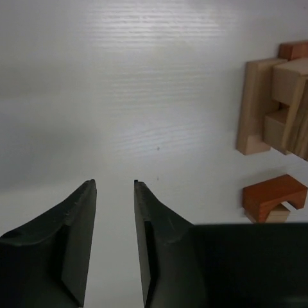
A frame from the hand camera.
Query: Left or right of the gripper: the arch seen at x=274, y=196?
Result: Right.
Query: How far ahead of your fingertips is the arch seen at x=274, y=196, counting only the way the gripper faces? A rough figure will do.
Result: 56 millimetres.
